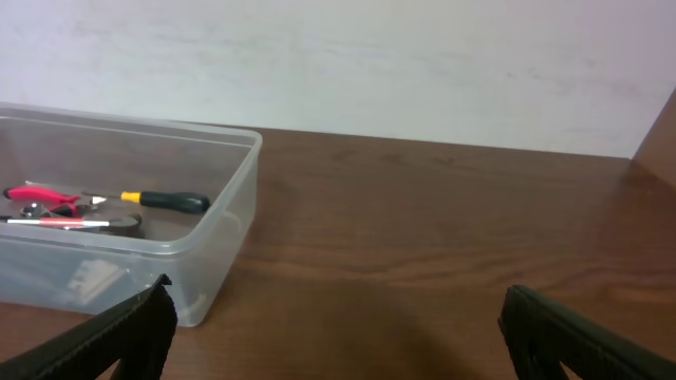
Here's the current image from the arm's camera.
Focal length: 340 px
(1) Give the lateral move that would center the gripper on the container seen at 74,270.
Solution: Roughly 0.178 metres left for the container seen at 74,270.
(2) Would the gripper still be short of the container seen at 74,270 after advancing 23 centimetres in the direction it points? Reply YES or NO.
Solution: NO.
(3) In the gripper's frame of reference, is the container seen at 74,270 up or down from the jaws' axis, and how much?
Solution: The TCP, moving up or down in gripper coordinates to center on the container seen at 74,270, needs to go 0.076 metres down.
